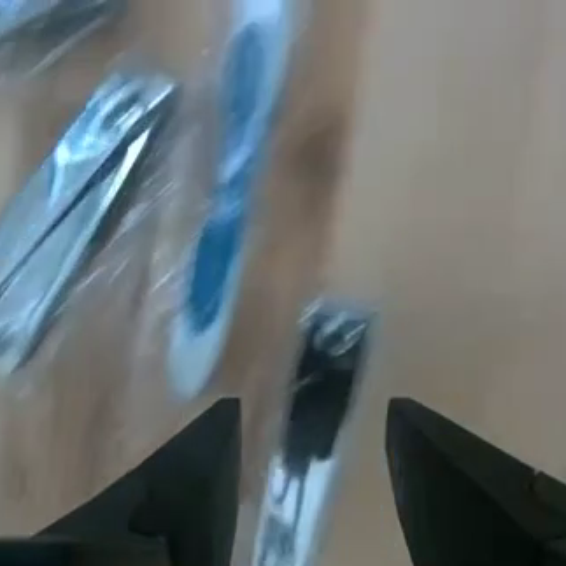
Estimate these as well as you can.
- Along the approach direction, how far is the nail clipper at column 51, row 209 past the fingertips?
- 44 millimeters
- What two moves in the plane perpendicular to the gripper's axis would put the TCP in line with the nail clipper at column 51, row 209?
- left by 65 millimeters / up by 34 millimeters
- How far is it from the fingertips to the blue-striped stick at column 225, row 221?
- 57 millimeters
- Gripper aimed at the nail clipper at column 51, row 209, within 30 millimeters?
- nope
